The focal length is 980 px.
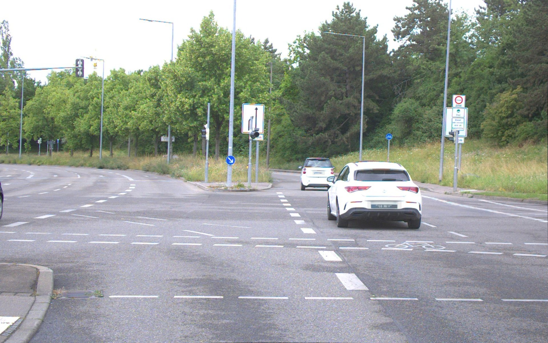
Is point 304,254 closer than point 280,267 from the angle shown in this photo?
No

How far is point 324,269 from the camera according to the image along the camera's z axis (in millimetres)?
13073

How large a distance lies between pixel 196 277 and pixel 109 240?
536 cm

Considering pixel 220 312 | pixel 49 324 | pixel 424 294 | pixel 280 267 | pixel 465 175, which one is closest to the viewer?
pixel 49 324

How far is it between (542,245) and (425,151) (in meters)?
62.6

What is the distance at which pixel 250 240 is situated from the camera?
1745cm

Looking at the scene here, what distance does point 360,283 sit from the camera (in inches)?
457

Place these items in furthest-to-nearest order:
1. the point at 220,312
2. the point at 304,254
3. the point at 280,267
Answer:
the point at 304,254, the point at 280,267, the point at 220,312

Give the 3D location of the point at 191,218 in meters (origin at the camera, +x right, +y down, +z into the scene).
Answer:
(-1.95, 1.21, 23.54)

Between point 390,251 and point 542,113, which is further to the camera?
point 542,113

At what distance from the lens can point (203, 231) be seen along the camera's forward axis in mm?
19518

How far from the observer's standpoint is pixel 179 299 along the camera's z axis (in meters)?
10.2

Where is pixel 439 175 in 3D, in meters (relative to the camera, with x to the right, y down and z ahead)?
(10.13, 0.44, 59.30)

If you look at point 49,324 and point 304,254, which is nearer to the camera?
point 49,324

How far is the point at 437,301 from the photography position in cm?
1021

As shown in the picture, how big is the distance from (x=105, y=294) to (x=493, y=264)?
19.8ft

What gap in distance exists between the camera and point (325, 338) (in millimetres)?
8185

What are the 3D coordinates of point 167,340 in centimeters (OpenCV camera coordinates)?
(-85, 140, 800)

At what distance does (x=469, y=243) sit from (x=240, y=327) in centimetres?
953

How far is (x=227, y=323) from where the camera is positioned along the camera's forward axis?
28.7 feet

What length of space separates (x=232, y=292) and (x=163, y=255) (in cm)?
390

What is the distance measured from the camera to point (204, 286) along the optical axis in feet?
36.8

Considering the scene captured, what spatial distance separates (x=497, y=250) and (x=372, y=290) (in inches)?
226
